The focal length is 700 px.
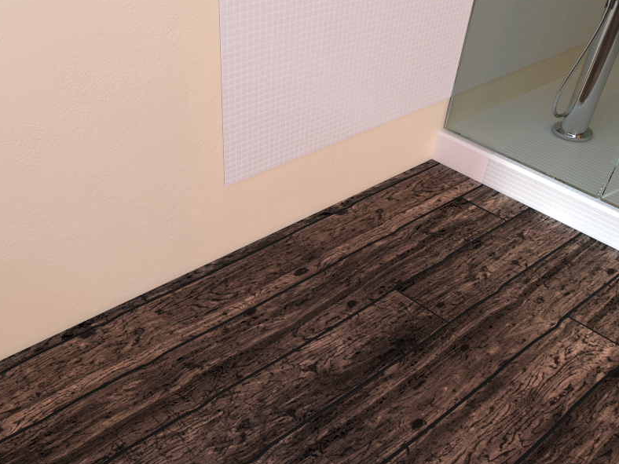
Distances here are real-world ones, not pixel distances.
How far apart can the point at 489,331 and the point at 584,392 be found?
0.31m

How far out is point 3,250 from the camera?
5.34 feet

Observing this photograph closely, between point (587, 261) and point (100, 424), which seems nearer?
point (100, 424)

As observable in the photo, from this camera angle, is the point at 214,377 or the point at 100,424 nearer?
the point at 100,424

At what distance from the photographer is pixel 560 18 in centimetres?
223

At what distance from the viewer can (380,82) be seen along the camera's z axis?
90.8 inches

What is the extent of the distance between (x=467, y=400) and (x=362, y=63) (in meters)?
1.07

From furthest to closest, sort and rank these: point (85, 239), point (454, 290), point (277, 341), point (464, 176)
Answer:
point (464, 176) → point (454, 290) → point (277, 341) → point (85, 239)

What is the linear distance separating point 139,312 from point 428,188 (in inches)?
47.1

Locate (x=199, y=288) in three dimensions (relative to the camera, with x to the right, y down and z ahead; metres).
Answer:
(-0.33, 0.17, 2.08)

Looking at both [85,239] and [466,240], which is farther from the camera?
[466,240]

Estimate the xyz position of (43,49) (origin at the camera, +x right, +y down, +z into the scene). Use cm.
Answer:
(-54, -37, 146)

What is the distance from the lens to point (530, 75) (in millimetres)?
2381

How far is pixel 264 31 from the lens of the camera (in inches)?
72.8

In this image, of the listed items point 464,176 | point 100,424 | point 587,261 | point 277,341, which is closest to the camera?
point 100,424

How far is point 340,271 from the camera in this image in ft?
7.16

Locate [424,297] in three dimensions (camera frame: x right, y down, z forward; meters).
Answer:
(0.35, 0.20, 2.10)

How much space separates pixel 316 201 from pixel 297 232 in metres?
0.14

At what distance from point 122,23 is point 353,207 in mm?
1148

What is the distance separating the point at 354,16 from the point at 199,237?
0.78 metres

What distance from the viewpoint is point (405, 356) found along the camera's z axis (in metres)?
1.90

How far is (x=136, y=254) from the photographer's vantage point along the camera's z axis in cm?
194

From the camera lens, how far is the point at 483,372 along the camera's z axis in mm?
1862
